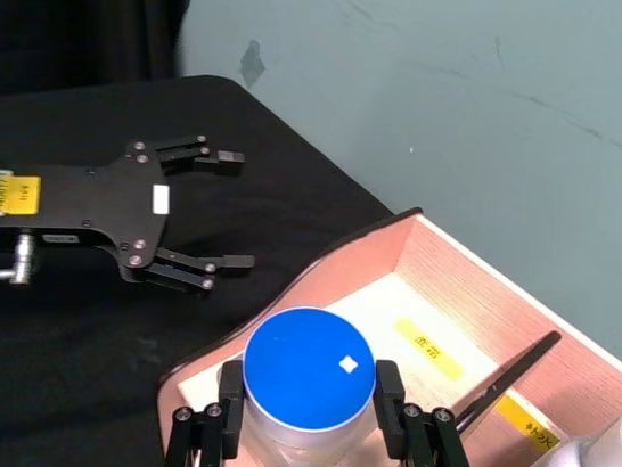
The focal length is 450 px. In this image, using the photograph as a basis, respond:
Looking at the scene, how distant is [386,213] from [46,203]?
38.7 centimetres

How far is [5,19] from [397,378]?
86.5cm

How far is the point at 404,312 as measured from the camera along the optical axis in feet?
0.996

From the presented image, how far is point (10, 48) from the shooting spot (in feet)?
2.398

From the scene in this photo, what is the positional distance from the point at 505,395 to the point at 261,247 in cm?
28.4

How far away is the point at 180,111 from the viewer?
0.646 m

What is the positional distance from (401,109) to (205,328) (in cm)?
31.4

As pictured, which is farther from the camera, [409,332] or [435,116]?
[435,116]

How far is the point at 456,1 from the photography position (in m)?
0.411

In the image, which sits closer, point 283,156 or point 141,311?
point 141,311

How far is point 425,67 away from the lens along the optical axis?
458 millimetres

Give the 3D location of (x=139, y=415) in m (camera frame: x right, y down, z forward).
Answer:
(-0.118, 0.125, 0.301)

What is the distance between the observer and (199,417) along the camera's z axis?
0.447ft

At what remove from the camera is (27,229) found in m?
0.236

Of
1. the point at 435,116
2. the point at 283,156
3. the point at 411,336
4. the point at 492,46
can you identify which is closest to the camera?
the point at 411,336

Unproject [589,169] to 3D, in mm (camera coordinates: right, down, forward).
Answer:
(219, -51, 363)

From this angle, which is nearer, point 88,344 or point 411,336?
point 411,336

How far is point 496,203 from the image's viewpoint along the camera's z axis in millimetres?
439

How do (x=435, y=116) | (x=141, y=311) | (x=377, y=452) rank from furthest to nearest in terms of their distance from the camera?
(x=435, y=116), (x=141, y=311), (x=377, y=452)

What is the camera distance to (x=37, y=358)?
0.318 metres

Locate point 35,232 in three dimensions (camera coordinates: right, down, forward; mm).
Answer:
(-153, 0, 240)

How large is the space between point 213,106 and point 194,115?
45 mm

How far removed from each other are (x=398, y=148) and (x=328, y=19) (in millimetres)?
185
